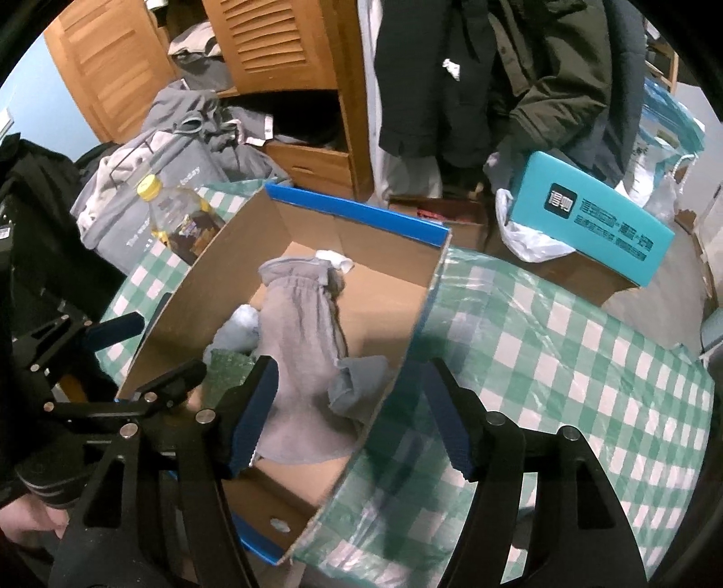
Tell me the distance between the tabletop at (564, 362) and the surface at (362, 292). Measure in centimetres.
26.7 centimetres

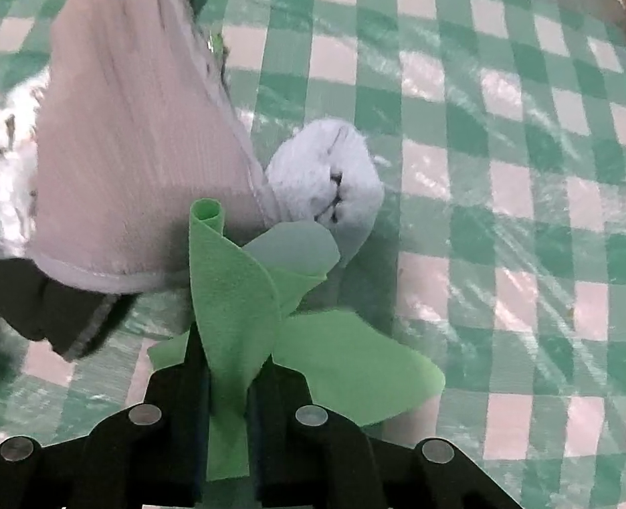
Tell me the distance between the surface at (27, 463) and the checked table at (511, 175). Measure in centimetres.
26.5 centimetres

